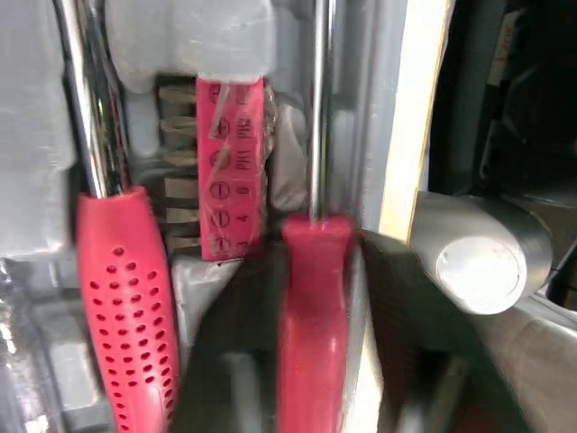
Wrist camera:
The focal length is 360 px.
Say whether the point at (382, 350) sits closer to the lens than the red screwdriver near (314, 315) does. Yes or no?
Yes.
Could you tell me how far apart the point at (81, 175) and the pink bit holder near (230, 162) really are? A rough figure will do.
4 cm.
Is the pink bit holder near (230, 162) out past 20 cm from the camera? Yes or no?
No.
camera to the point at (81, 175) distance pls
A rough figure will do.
8 cm.
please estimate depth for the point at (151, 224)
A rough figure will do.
9 cm.
